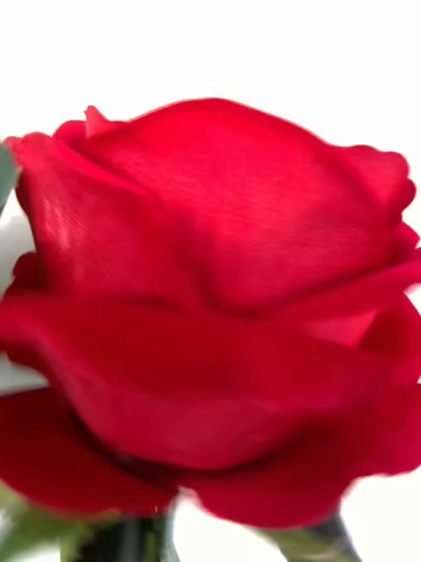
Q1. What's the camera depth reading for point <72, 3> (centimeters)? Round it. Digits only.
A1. 9

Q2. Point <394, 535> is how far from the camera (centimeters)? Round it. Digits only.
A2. 14

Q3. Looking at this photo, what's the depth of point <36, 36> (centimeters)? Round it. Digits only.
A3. 9

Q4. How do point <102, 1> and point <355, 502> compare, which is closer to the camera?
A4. point <102, 1>

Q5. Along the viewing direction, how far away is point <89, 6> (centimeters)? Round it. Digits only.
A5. 9

